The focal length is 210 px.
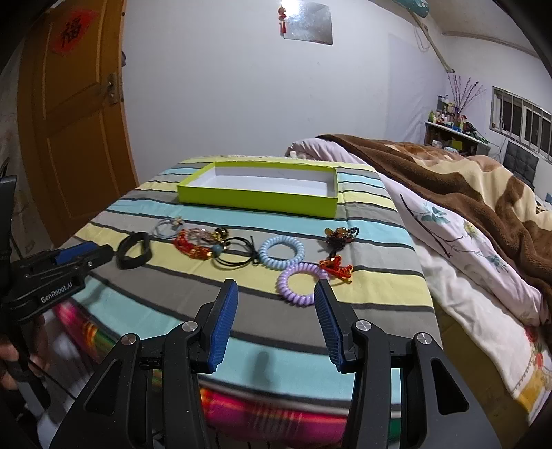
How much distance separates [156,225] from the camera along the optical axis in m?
0.305

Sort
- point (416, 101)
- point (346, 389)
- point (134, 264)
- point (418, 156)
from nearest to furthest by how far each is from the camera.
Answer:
point (346, 389), point (134, 264), point (418, 156), point (416, 101)

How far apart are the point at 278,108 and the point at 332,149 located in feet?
2.736

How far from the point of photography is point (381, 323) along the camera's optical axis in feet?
0.529

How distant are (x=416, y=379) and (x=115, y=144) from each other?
1.296 meters

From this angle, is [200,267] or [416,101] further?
[416,101]

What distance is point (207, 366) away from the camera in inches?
2.46

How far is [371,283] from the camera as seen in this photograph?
0.203 m

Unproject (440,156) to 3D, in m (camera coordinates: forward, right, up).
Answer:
(0.877, 0.942, 0.430)

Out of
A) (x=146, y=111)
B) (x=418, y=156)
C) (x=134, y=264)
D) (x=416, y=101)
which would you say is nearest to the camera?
(x=134, y=264)

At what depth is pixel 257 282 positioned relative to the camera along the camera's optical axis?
213 millimetres

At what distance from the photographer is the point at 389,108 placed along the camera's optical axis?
58.62 inches

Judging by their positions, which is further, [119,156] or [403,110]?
[403,110]

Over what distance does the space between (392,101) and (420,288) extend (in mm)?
2002

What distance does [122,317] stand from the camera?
161 mm

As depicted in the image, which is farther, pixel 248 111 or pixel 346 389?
pixel 248 111

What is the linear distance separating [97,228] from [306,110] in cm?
148.3

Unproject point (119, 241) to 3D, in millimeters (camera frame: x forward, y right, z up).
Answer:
(269, -242, -15)

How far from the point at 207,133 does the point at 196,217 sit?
117.9cm

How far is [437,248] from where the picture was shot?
0.382m

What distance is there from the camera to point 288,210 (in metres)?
0.320

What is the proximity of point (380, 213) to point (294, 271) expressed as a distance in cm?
19.1

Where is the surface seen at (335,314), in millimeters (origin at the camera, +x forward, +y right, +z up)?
(85, 27, -36)
